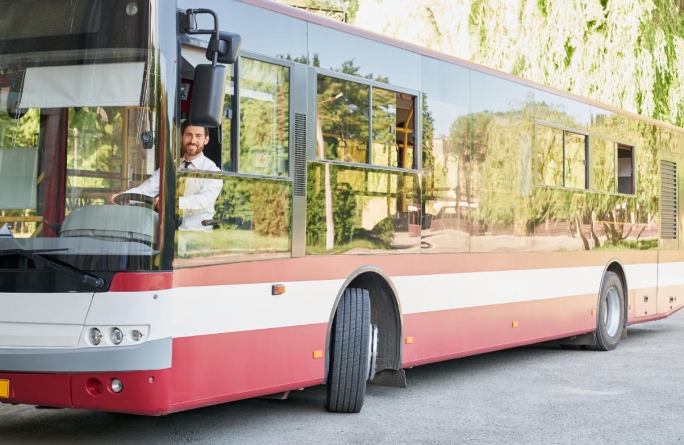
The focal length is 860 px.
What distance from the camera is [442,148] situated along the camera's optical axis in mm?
8766

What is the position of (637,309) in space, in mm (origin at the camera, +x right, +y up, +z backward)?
(4559, -1350, -13297)

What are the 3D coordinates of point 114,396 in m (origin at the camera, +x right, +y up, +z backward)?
(-1.44, -1.10, -5.46)

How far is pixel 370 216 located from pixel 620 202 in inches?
246

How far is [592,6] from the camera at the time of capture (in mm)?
19766

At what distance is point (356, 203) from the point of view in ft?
24.6

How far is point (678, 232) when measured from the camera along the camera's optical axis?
14.5 m

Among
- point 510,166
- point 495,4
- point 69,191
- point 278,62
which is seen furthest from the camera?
point 495,4

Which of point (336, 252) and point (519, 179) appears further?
point (519, 179)

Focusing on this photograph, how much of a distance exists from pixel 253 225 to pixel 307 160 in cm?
88

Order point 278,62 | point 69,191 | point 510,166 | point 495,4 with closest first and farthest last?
1. point 69,191
2. point 278,62
3. point 510,166
4. point 495,4

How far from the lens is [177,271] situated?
569cm

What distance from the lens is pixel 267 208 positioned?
6520 mm

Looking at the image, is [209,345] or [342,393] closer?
[209,345]

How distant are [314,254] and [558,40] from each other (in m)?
14.5

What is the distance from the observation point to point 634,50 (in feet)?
64.2

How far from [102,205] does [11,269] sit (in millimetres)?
747

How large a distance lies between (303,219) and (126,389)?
2111mm

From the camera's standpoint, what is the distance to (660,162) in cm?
1398

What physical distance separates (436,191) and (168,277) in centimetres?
372

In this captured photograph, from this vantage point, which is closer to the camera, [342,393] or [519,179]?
[342,393]

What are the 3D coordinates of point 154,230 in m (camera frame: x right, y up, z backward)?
(-1.20, -0.05, -5.53)

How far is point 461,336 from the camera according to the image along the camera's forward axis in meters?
9.01
